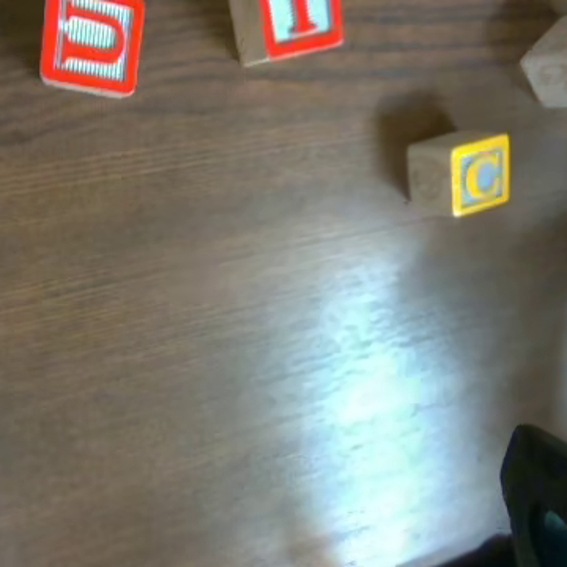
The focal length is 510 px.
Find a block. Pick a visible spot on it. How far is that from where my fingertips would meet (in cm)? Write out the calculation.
Where the fingertips would meet: pixel (214, 465), depth: about 9.5 cm
Block: pixel (459, 163), depth: about 21.5 cm
Ahead = object depth - fingertip depth = 21.5 - 9.5 = 12.0 cm
Right of the fingertips: about 10.2 cm
Down from the fingertips: about -8.5 cm
Distance = sqrt(ahead^2 + right^2 + down^2) = sqrt(12.0^2 + 10.2^2 + (-8.5)^2) = 17.9 cm
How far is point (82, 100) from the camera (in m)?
0.194
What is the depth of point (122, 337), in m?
0.229
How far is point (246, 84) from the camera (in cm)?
20.9
